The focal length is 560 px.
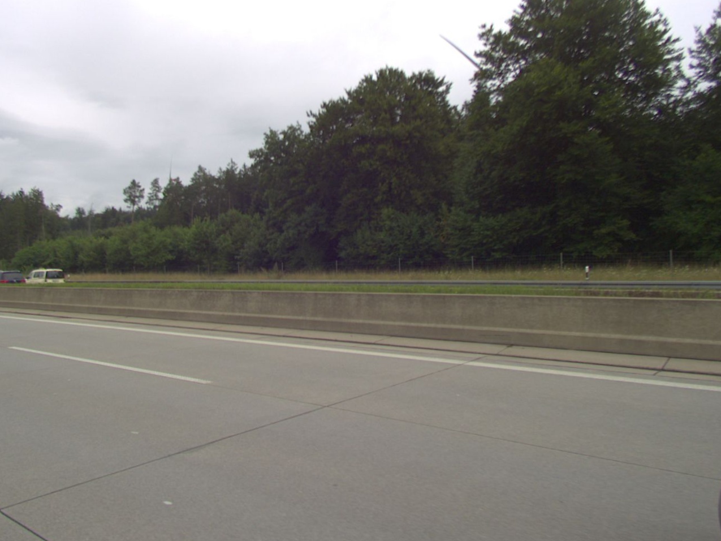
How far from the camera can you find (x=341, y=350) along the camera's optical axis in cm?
1072

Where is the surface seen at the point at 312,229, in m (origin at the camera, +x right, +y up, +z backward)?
(-5.15, 4.18, -58.87)

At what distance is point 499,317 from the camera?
11257 mm

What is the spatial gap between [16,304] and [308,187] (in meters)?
45.9

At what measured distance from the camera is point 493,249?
162 ft

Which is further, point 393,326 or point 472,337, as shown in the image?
point 393,326

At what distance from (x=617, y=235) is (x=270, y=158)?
35.7 metres

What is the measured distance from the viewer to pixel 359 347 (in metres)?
11.0

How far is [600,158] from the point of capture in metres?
40.8

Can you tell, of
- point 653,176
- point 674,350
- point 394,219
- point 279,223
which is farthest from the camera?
point 279,223

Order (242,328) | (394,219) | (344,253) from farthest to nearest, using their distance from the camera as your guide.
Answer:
1. (344,253)
2. (394,219)
3. (242,328)

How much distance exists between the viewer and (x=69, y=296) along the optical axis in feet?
66.3

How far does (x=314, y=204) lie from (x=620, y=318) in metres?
53.6

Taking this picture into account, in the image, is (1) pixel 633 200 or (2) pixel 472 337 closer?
(2) pixel 472 337

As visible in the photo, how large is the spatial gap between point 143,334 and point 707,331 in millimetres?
11296

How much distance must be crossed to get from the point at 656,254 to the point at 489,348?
130 ft

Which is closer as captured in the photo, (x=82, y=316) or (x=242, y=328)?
(x=242, y=328)

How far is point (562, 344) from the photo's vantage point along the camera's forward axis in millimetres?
10566

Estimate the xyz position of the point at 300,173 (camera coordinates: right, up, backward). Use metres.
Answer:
(-6.89, 10.68, -63.39)

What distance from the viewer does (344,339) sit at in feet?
40.8

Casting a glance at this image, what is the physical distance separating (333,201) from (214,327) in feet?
159

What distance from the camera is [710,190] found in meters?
40.7

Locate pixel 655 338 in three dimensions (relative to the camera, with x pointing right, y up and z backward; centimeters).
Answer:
(465, -105, -982)
